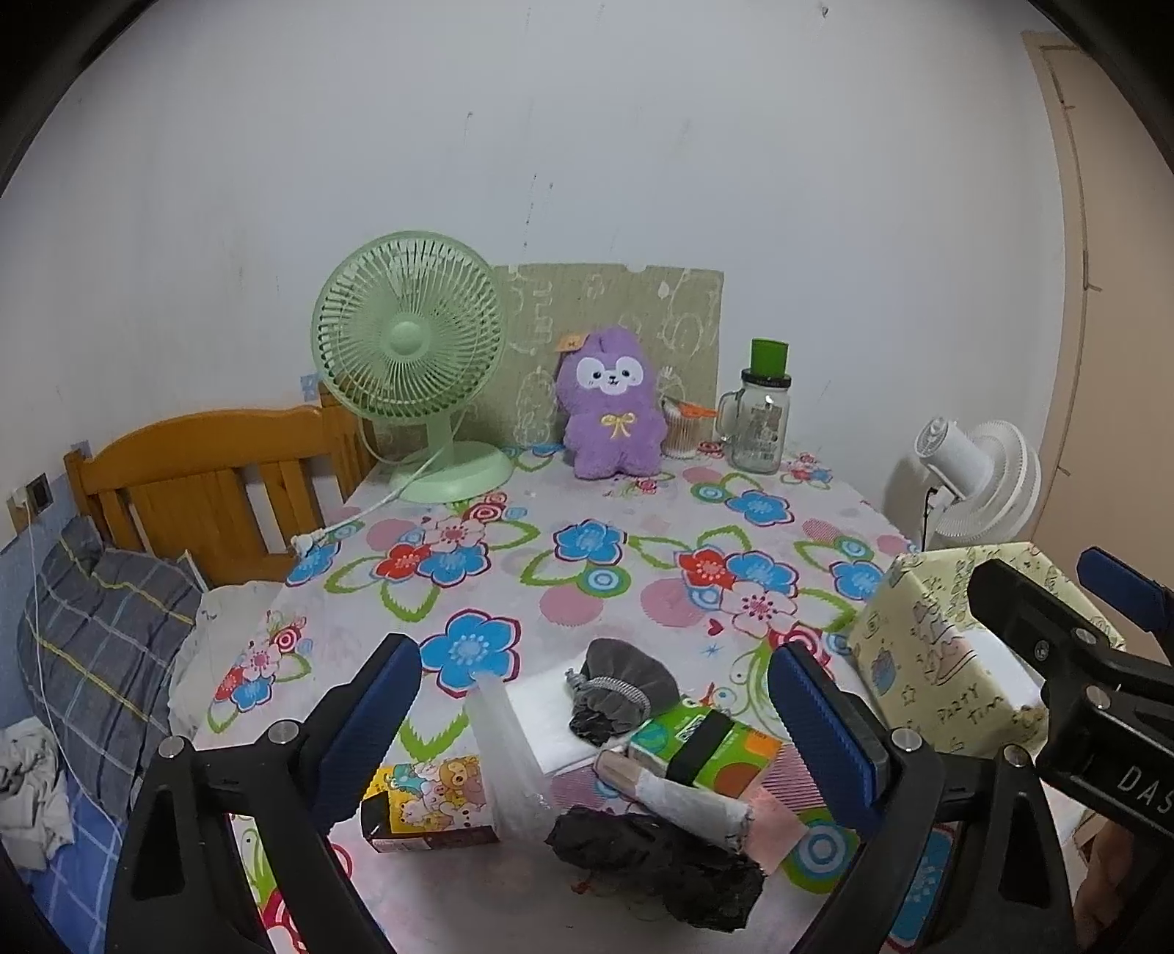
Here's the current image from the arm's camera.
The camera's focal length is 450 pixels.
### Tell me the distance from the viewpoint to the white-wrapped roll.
0.18 metres

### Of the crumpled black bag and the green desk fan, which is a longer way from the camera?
the green desk fan

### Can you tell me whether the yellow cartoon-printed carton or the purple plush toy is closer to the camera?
the yellow cartoon-printed carton

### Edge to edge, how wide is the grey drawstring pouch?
0.06 metres

